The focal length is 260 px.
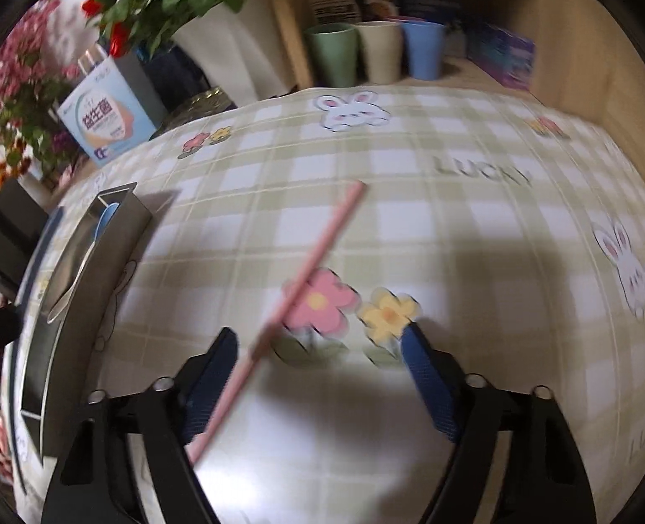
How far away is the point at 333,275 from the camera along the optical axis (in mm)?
146

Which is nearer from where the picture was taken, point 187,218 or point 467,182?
point 467,182

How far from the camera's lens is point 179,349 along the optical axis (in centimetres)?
13.8

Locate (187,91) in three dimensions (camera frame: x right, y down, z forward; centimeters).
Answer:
(-33.1, -42.3, 47.3)

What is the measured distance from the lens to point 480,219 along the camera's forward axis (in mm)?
147

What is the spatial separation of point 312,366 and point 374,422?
42 millimetres

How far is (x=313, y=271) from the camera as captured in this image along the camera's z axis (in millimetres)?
150

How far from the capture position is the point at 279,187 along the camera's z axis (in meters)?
0.194

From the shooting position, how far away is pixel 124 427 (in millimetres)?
50

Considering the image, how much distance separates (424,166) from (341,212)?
78 mm

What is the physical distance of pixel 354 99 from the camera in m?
0.258

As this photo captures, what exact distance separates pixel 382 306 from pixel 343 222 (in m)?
0.062

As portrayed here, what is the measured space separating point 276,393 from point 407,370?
0.215 ft

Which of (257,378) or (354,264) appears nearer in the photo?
(257,378)

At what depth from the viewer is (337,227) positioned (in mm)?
163

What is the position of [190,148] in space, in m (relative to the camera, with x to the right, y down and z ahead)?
(-0.167, -0.146, 0.277)

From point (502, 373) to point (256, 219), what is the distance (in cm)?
18.3

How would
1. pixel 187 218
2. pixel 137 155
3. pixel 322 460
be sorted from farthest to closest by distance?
pixel 137 155 → pixel 187 218 → pixel 322 460

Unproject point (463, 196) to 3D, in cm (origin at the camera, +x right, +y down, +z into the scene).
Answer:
(10.0, -4.6, 15.9)

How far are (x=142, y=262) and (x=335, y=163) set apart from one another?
7.28 inches

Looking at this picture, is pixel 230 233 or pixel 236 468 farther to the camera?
pixel 230 233

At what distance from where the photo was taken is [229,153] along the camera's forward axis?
0.241 meters

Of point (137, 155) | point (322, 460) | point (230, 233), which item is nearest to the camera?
point (322, 460)
